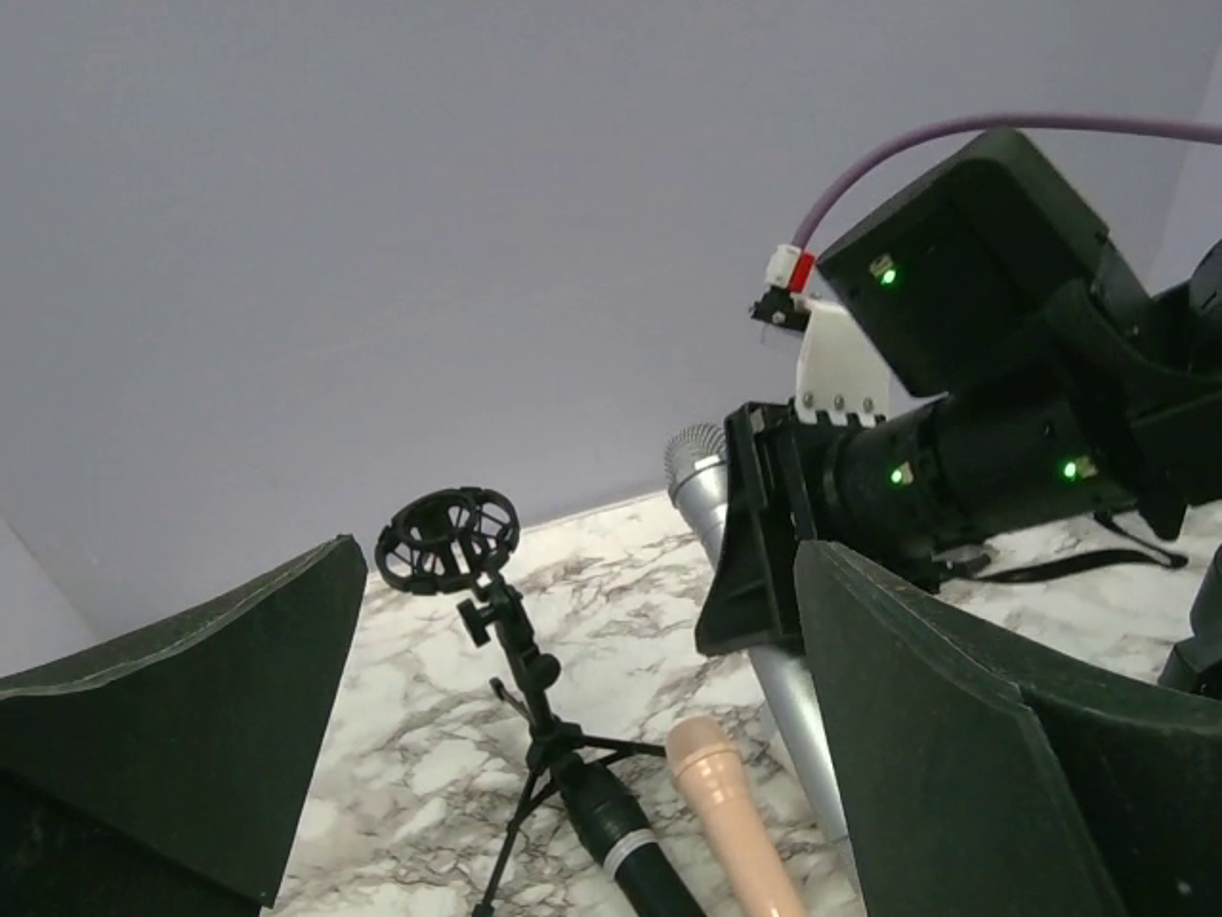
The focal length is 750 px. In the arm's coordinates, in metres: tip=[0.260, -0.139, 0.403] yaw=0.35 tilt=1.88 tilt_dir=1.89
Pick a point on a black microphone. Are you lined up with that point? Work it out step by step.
Black microphone: at (608, 820)
Where the gripper would land if it went straight down: below the image
Offset right in the image ≈ -0.041 m
Offset up in the image ≈ 0.159 m
Image right, in the arm's axes = (cos(yaw), sin(yaw)) = (cos(0.35), sin(0.35)) = (0.939, 0.343)
Image up, in the arm's axes = (-sin(yaw), cos(yaw)) = (-0.343, 0.939)
Move = offset right · image right + offset up · image up = -0.041 · (0.939, 0.343) + 0.159 · (-0.343, 0.939) = (-0.093, 0.135) m
Goal = tip + move = (0.260, -0.139) + (-0.093, 0.135) = (0.167, -0.004) m
Distance to move = √((-0.093)² + 0.135²) = 0.164 m
Lined up (within 0.02 m)? 0.164 ≥ 0.02, so no
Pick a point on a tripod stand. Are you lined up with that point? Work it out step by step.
Tripod stand: at (451, 543)
Where the gripper would land if it went straight down: below the image
Offset right in the image ≈ -0.123 m
Offset up in the image ≈ 0.259 m
Image right, in the arm's axes = (cos(yaw), sin(yaw)) = (cos(0.35), sin(0.35)) = (0.939, 0.343)
Image up, in the arm's axes = (-sin(yaw), cos(yaw)) = (-0.343, 0.939)
Move = offset right · image right + offset up · image up = -0.123 · (0.939, 0.343) + 0.259 · (-0.343, 0.939) = (-0.204, 0.201) m
Goal = tip + move = (0.260, -0.139) + (-0.204, 0.201) = (0.056, 0.062) m
Distance to move = √((-0.204)² + 0.201²) = 0.286 m
Lined up (within 0.02 m)? 0.286 ≥ 0.02, so no
